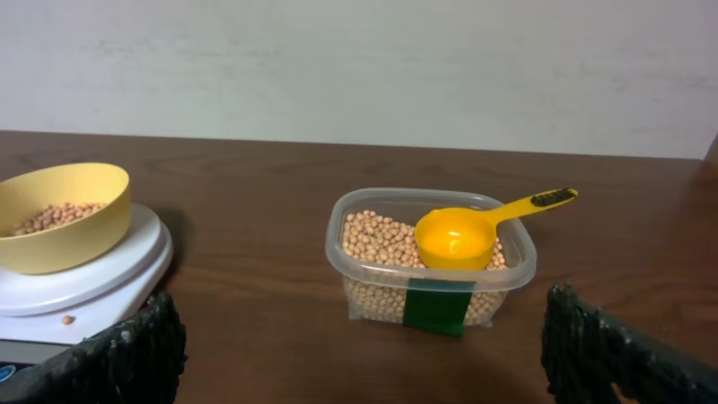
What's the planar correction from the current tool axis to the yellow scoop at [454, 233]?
Right 80 mm, then down 77 mm.
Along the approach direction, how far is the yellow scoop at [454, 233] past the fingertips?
187 mm.
